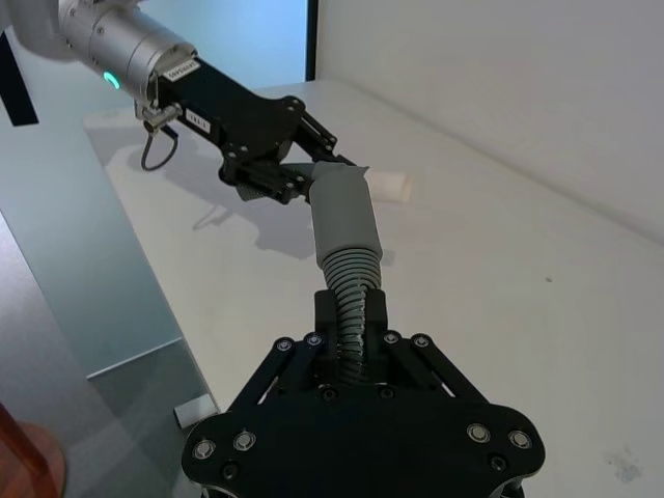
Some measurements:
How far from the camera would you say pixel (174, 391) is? Somewhere near 124.7 centimeters.
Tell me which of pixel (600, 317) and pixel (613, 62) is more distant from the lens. Pixel (613, 62) is further away.
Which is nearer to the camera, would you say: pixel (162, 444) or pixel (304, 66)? Pixel (304, 66) is nearer.
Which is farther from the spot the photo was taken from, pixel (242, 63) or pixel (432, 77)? Pixel (242, 63), by depth.
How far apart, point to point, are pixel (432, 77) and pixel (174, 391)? It's about 114.0 centimeters.
